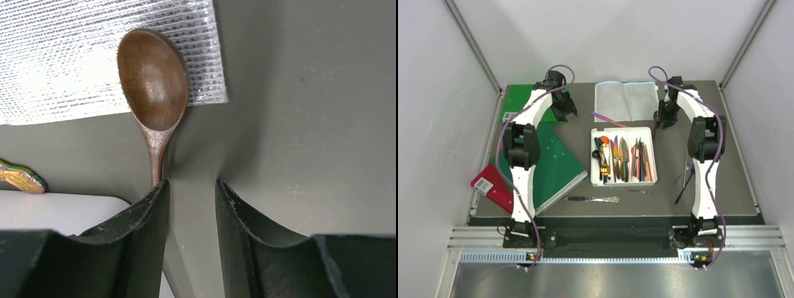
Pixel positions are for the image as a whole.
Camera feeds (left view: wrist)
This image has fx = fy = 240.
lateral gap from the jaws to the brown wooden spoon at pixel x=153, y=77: 1.6 cm to the left
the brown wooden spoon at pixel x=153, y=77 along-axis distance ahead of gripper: 1.3 cm
